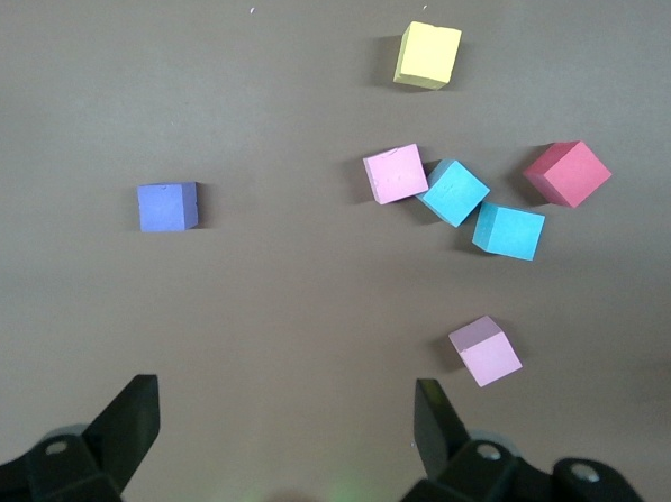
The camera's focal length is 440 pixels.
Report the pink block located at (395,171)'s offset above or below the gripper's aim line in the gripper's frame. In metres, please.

up by 0.110 m

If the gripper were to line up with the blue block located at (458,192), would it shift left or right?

right

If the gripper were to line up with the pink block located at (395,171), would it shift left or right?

right

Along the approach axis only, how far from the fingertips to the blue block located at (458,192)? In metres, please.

0.383 m

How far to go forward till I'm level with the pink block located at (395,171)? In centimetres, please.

38.2 cm

